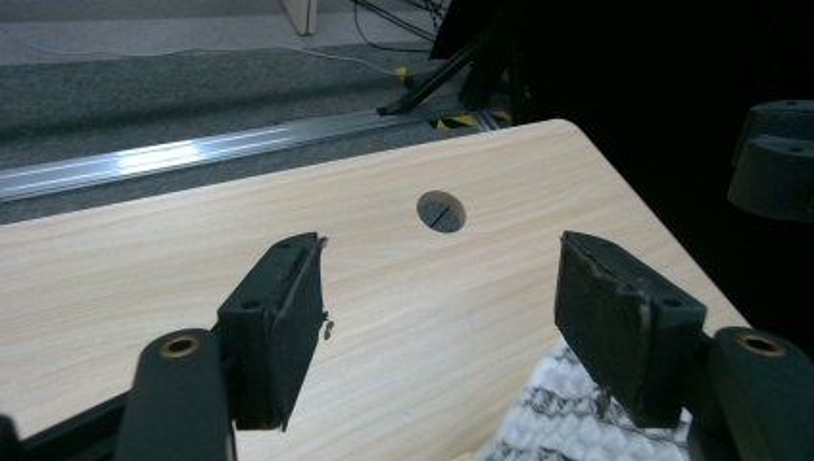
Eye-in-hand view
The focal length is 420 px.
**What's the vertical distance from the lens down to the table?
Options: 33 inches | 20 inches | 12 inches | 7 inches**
12 inches

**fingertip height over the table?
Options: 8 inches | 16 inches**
8 inches

